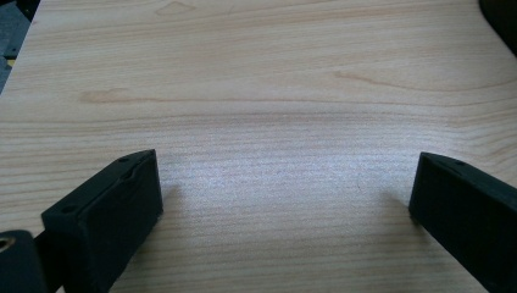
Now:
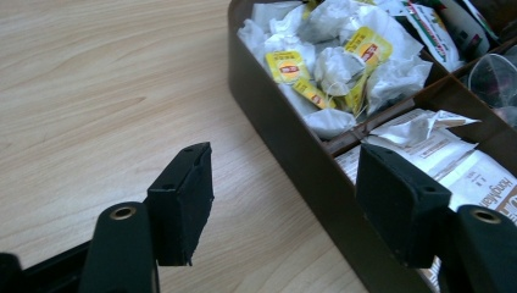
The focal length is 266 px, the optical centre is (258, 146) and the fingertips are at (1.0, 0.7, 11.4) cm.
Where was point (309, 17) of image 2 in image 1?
out of view
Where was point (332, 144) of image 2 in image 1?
out of view
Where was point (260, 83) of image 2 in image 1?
out of view
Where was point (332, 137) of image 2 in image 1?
out of view
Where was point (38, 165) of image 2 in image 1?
[219, 36]
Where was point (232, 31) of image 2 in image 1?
out of view
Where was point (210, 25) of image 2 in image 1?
out of view
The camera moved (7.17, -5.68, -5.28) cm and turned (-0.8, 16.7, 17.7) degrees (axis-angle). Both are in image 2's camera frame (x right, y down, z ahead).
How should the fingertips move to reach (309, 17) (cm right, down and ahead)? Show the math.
Match in image 1: out of view, so can't triangulate
Depth by eye ≈ 19.9 cm
Right of the camera = (x − centre x) × depth ÷ focal length = (309 − 258) × 19.9 ÷ 266 = 3.8 cm
Down from the camera = (y − centre y) × depth ÷ focal length = (17 − 146) × 19.9 ÷ 266 = -9.7 cm
Offset = (right, down, depth) − fingertips = (3.8, -9.7, 19.9) − (1.0, 0.7, 11.4) = (2.8, -10.4, 8.5) cm
Between the fingers? no
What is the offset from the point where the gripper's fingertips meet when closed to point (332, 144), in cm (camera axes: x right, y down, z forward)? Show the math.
Match in image 1: out of view, so can't triangulate
Depth by eye ≈ 16.1 cm
Right of the camera = (x − centre x) × depth ÷ focal length = (332 − 258) × 16.1 ÷ 266 = 4.5 cm
Down from the camera = (y − centre y) × depth ÷ focal length = (144 − 146) × 16.1 ÷ 266 = -0.1 cm
Offset = (right, down, depth) − fingertips = (4.5, -0.1, 16.1) − (1.0, 0.7, 11.4) = (3.5, -0.8, 4.7) cm
Between the fingers? no
